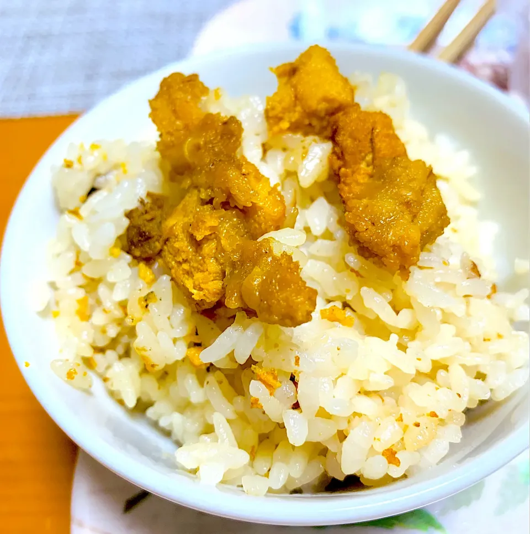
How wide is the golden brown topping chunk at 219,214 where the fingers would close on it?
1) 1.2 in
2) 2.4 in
1
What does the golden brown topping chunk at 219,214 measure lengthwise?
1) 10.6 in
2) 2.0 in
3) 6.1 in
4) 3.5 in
2
